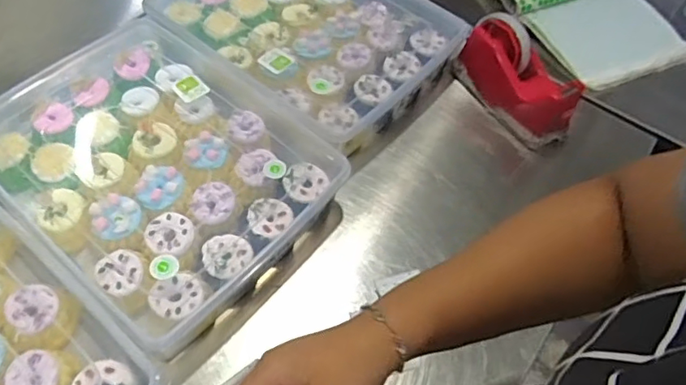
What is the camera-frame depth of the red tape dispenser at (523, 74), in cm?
71.5
